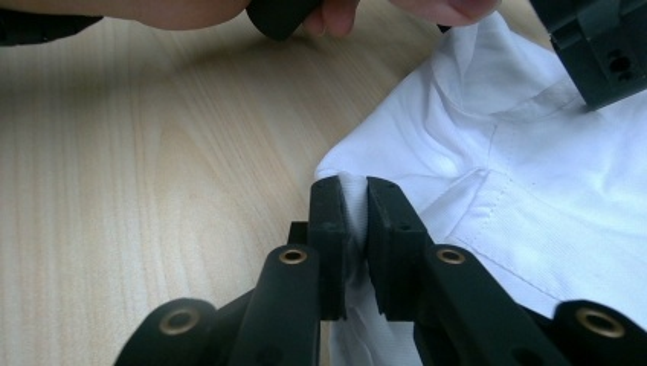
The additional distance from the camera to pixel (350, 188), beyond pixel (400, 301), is 2.2 cm.
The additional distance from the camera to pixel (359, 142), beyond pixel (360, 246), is 2.4 cm.
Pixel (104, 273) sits 10.3 cm from the camera.
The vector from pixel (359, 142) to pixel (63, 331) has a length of 10.7 cm.
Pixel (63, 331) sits 9.4 cm from the camera.
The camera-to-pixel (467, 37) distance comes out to 15.5 cm.
